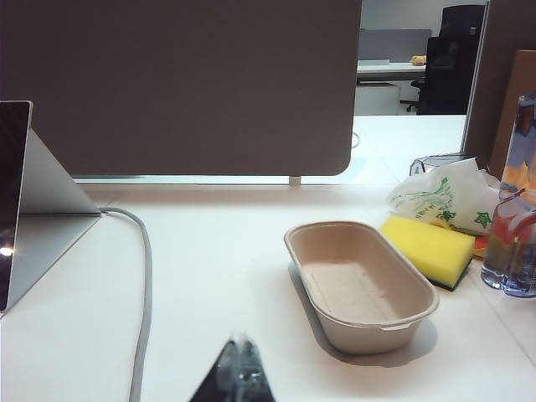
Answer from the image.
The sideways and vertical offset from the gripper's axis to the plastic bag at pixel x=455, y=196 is 0.23 meters to the right and 0.16 meters down.
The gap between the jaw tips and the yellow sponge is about 0.37 meters.
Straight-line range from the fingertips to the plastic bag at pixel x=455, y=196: 0.44 meters.
